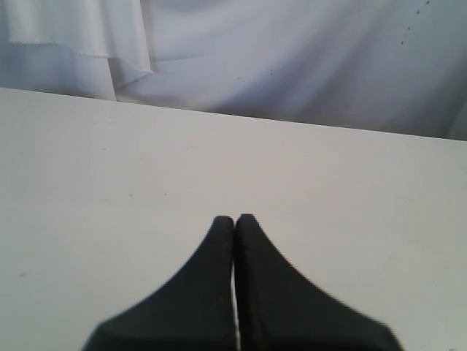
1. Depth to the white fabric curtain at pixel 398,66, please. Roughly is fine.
81cm.
